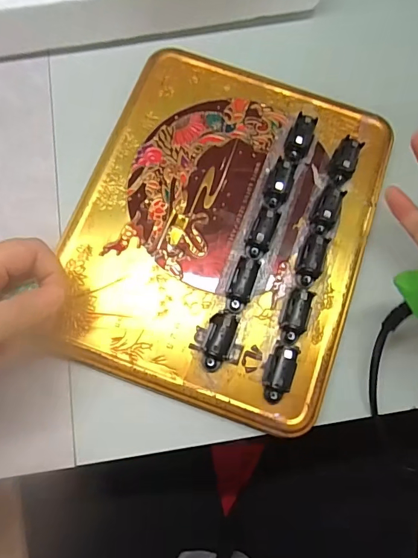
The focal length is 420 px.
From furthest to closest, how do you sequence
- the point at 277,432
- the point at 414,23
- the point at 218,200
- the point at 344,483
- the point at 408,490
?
1. the point at 344,483
2. the point at 408,490
3. the point at 414,23
4. the point at 218,200
5. the point at 277,432

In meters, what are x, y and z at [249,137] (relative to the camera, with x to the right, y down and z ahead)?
(0.029, -0.102, 0.304)

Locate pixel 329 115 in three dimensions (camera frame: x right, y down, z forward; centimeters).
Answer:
(9.0, -12.2, 31.3)

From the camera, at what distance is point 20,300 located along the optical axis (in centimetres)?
21.5

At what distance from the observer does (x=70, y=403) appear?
26.9cm

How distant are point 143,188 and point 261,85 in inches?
4.77

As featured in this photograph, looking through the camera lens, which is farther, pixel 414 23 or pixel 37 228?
pixel 414 23

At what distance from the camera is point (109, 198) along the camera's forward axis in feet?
0.949

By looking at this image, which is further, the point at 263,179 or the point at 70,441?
the point at 263,179

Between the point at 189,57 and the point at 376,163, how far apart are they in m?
0.162

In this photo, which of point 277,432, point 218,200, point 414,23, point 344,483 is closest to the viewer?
point 277,432

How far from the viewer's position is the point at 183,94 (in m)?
0.312

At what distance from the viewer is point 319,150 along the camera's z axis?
0.306m

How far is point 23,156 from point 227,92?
15.9 centimetres

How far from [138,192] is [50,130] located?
9.0 centimetres

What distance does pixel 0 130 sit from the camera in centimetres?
31.6

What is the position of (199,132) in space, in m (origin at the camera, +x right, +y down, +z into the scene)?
(-0.006, -0.105, 0.303)

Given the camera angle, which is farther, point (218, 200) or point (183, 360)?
point (218, 200)

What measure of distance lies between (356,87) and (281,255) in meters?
0.202

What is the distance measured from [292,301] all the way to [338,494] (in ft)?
1.152

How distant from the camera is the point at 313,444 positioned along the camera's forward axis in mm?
531

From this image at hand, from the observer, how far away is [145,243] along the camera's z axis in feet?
0.920

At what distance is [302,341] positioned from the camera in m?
0.269
